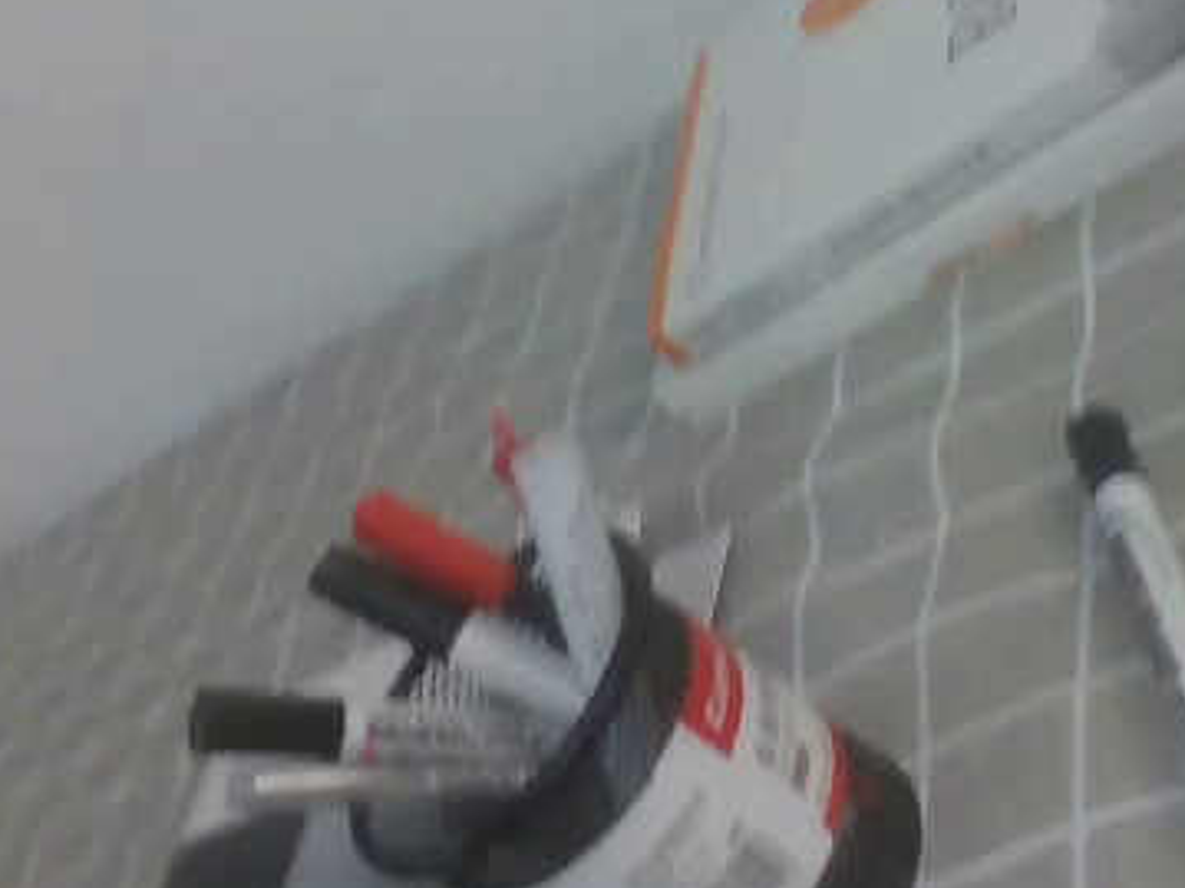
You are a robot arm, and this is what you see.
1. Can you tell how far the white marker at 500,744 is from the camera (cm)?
45.3
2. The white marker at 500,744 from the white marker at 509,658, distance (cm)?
2.0
